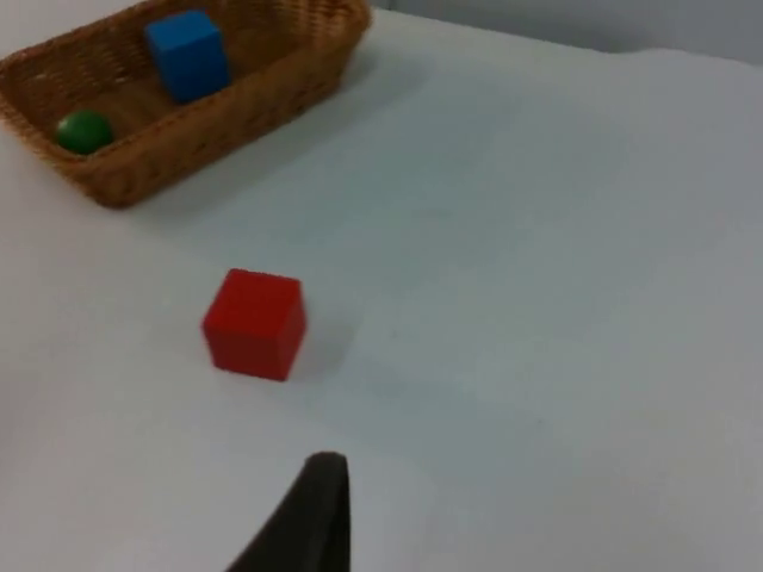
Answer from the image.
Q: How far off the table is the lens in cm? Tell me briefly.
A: It's 38.5 centimeters up.
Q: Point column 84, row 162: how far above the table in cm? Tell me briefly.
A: It's 6.6 centimeters up.
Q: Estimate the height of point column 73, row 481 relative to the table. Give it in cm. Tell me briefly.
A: It's 0.0 centimeters up.
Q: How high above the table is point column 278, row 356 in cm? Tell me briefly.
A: Its height is 3.0 centimeters.
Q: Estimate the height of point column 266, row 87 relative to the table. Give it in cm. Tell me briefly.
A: It's 5.6 centimeters up.
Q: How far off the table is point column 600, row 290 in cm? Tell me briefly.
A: It's 0.0 centimeters up.
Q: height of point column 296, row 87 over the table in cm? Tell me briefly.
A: Its height is 3.8 centimeters.
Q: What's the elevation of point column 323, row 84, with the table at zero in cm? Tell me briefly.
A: It's 2.2 centimeters up.
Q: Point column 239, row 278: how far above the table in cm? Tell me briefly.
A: Its height is 5.0 centimeters.
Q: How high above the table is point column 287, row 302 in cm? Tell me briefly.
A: It's 5.0 centimeters up.
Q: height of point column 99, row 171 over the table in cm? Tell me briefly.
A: Its height is 5.8 centimeters.
